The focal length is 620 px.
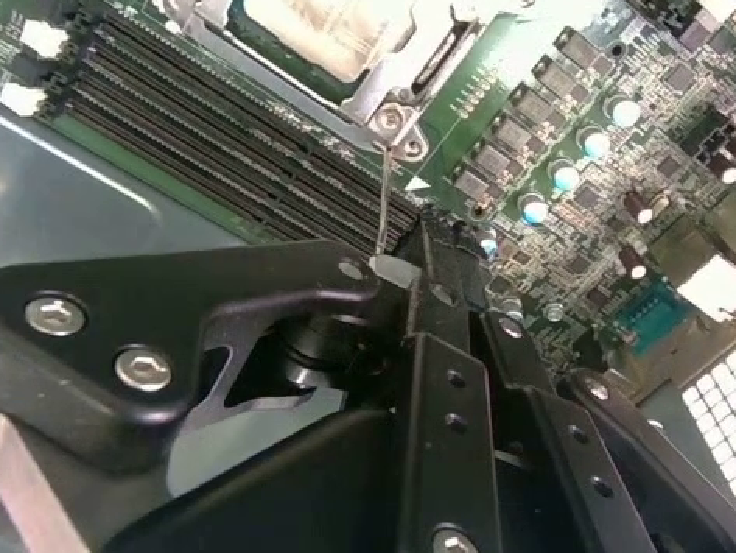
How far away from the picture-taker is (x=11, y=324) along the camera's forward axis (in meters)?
0.068

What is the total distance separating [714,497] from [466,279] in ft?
0.209

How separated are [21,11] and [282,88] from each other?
3.12 inches

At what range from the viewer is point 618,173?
20.3 centimetres

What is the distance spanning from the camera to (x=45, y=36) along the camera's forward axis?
0.569 ft

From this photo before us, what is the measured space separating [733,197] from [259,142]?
15.8 cm

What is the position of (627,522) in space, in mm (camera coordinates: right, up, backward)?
(33, -31, -76)

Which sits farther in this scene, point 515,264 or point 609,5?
point 515,264

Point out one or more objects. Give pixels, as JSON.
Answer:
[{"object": "thin wire lever", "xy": [386, 201]}]

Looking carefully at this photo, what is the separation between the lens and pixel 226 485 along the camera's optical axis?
0.067 m

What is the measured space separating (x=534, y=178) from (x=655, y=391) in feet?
0.286

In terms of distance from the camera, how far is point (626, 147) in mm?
198

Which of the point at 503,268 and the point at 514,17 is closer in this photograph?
the point at 514,17

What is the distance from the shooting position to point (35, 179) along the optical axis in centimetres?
20.4

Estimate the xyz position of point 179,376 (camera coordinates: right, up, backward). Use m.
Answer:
(-0.022, -0.012, -0.072)

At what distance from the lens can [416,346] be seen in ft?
0.316

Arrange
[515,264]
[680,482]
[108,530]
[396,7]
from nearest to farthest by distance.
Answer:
[108,530] < [680,482] < [396,7] < [515,264]

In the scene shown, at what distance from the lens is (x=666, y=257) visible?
0.206m
